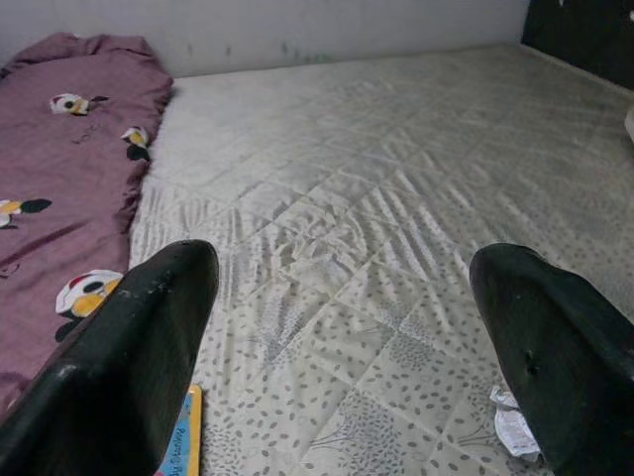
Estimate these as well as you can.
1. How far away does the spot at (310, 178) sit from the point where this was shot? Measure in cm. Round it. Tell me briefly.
The spot at (310, 178) appears at a camera distance of 78 cm.
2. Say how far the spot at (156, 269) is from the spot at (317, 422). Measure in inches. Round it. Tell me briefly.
From the spot at (156, 269) to the spot at (317, 422) it is 15 in.
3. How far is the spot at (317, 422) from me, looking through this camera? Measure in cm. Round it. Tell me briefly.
The range from the camera to the spot at (317, 422) is 41 cm.
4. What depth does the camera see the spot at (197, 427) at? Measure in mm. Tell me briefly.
The camera is separated from the spot at (197, 427) by 409 mm.
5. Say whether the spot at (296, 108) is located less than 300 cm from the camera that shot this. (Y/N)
Y
